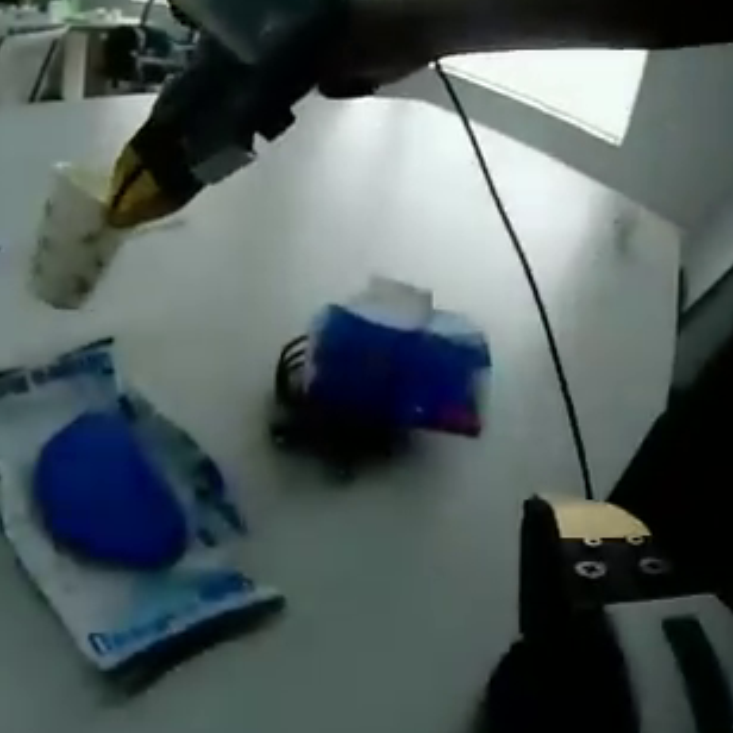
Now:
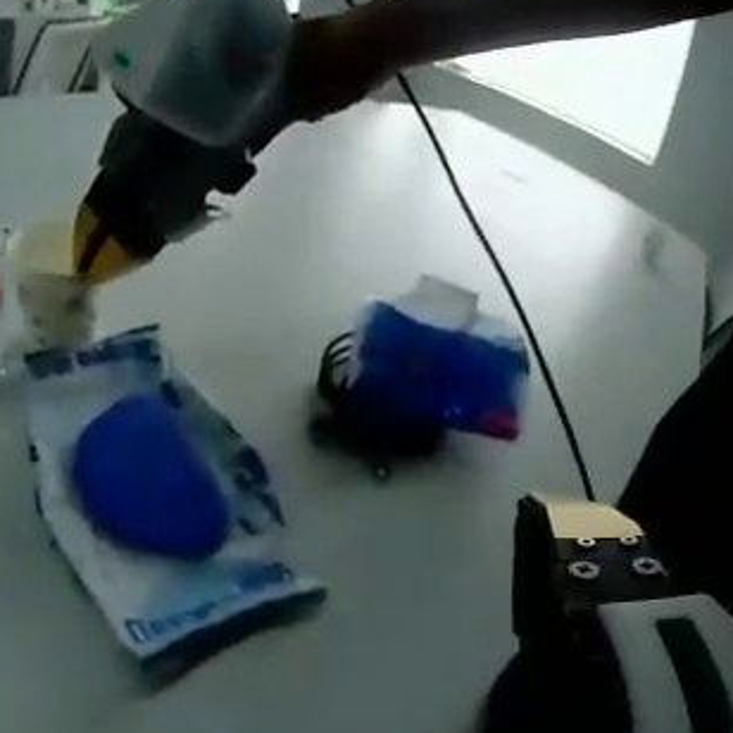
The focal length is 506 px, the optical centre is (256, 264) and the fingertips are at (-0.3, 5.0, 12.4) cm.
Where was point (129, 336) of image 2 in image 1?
[85, 351]
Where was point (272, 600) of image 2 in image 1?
[232, 610]
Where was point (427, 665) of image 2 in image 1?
[395, 668]
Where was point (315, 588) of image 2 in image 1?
[273, 597]
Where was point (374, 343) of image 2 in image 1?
[329, 346]
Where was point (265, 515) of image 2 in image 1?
[224, 524]
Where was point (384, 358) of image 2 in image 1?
[339, 360]
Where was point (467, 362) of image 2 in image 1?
[425, 360]
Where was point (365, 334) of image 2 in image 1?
[319, 338]
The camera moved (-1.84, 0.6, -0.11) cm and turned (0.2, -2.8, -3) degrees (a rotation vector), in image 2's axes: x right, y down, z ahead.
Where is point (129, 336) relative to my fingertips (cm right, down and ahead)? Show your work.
In image 1: (85, 351)
Lens distortion: too large to triangulate
Depth ≈ 33.6 cm
Right of the camera ≈ -8.7 cm
Down from the camera ≈ 5.0 cm
Offset = (right, down, depth) − fingertips = (-8.7, 5.0, 33.6) − (-0.3, 5.0, 12.4) = (-8.4, 0.0, 21.2) cm
Between the fingers? no
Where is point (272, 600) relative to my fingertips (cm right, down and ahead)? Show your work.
In image 1: (232, 610)
Lens distortion: too large to triangulate
Depth ≈ 20.7 cm
Right of the camera ≈ 0.8 cm
Down from the camera ≈ 16.4 cm
Offset = (right, down, depth) − fingertips = (0.8, 16.4, 20.7) − (-0.3, 5.0, 12.4) = (1.1, 11.4, 8.3) cm
Between the fingers? no
